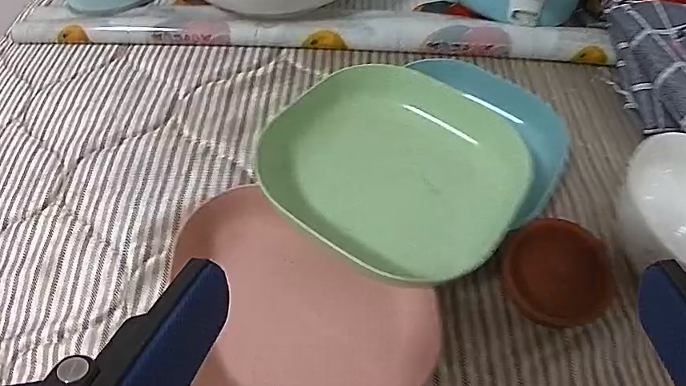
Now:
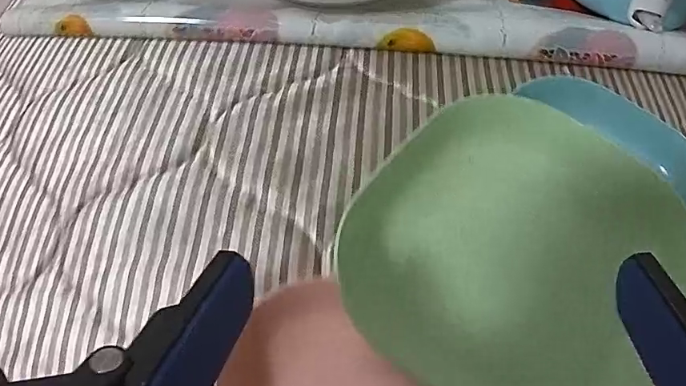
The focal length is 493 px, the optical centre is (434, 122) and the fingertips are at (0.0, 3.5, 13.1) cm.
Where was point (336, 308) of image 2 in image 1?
[263, 207]
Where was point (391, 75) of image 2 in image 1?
[313, 65]
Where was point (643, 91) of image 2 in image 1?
[520, 74]
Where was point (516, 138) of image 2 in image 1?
[389, 94]
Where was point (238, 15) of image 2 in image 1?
[200, 24]
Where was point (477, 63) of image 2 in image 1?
[380, 56]
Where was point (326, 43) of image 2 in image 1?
[266, 44]
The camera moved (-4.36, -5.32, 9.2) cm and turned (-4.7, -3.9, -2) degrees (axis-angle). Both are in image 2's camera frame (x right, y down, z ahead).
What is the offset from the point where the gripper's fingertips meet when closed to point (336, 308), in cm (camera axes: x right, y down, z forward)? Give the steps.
Same point in image 1: (263, 207)
Lens distortion: noticeable, but triangulation still works here
Corrected for the turn = (263, 207) rotated by (4.7, 3.9, 2) degrees = (299, 159)
Disparity in y = 159 - 308 = -149 px
Pixels from centre = 159 - 122 = 37 px
Depth = (focal length * move down - pixels from centre * move ahead) / disparity = (493 * (-5.32) - 37 * 9.2) / (-149) = (-2622.76 - 340.4) / (-149) = -2963.16 / (-149) = 19.9 cm
Right of the camera ≈ -4.2 cm
Down from the camera ≈ 8.0 cm
Offset = (right, down, depth) - fingertips = (-4.2, 8.0, 19.9) - (0.0, 3.5, 13.1) = (-4.2, 4.5, 6.8) cm
Between the fingers? no
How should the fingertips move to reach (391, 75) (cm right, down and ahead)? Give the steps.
Same point in image 1: (313, 65)
Lens distortion: small
Corrected for the turn = (313, 65) rotated by (4.7, 3.9, 2) degrees = (349, 21)
Disparity in y = 21 - 75 = -54 px
Pixels from centre = 21 - 122 = -101 px
Depth = (focal length * move down - pixels from centre * move ahead) / disparity = (493 * (-5.32) - (-101) * 9.2) / (-54) = (-2622.76 - (-929.2)) / (-54) = -1693.56 / (-54) = 31.4 cm
Right of the camera = (x - centre x) * depth / focal length = (391 - 434) * 31.4 / 493 = -2.7 cm
Down from the camera = (y - centre y) * depth / focal length = (75 - 122) * 31.4 / 493 = -3.0 cm
Offset = (right, down, depth) - fingertips = (-2.7, -3.0, 31.4) - (0.0, 3.5, 13.1) = (-2.7, -6.5, 18.3) cm
Between the fingers? no
